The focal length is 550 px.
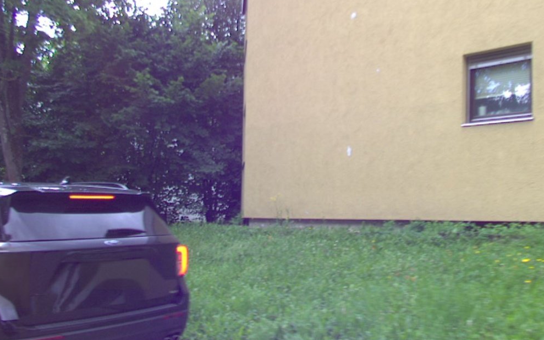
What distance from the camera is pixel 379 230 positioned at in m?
8.88

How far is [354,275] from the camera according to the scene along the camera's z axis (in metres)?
6.88

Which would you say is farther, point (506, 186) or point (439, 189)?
point (439, 189)

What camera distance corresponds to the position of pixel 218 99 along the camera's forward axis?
1589cm

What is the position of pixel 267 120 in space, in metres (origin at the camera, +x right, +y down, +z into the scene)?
(-0.11, -1.00, 11.66)

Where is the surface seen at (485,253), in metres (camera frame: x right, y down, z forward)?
(2.59, 0.99, 6.59)

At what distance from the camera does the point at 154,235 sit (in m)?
4.29

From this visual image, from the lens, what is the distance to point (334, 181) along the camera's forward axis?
34.0 feet

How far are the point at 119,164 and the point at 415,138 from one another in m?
8.00

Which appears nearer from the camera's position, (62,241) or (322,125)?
(62,241)

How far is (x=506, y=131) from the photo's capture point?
831 centimetres

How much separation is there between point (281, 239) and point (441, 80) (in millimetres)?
3692

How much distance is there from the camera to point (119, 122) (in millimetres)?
13191

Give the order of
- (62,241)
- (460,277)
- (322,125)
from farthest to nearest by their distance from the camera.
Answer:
(322,125), (460,277), (62,241)

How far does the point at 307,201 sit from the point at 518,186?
400 cm

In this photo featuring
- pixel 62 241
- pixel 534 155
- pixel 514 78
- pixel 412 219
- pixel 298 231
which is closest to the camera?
pixel 62 241

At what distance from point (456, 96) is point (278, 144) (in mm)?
3861

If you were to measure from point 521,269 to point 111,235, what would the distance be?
448 centimetres

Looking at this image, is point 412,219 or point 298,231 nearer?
point 412,219

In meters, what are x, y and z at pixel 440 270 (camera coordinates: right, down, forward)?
(1.99, 1.15, 6.39)

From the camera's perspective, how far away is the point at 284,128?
11.3m

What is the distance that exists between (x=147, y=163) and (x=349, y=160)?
650cm

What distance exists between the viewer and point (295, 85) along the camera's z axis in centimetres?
1122
